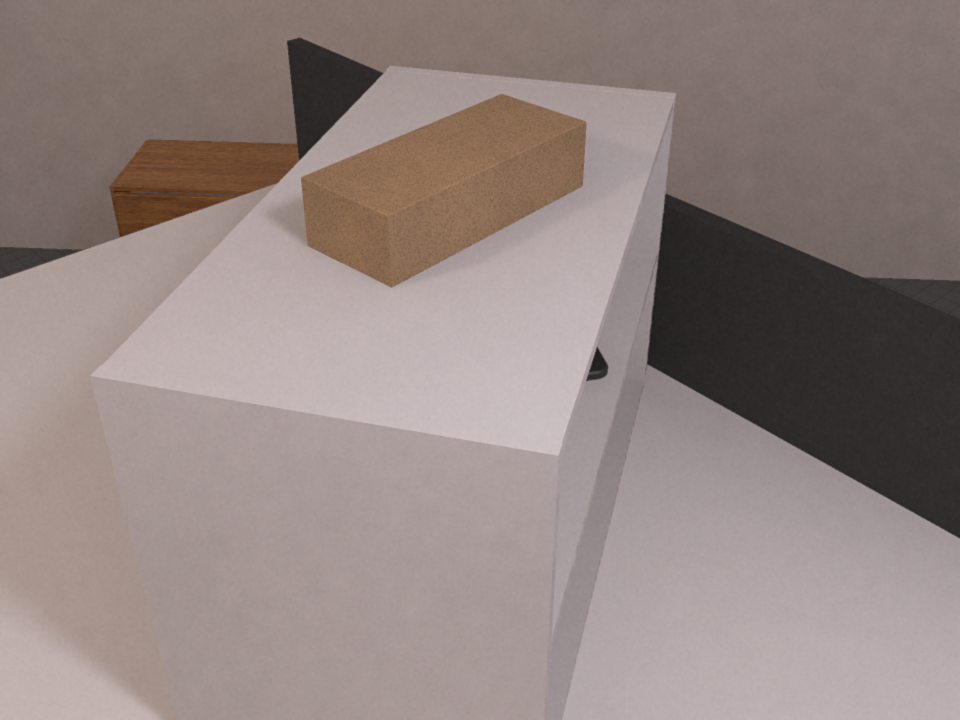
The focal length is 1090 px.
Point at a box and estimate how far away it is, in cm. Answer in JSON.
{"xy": [442, 187], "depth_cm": 65.0}
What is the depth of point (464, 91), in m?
0.912
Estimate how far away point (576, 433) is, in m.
0.766
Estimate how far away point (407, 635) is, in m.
0.624
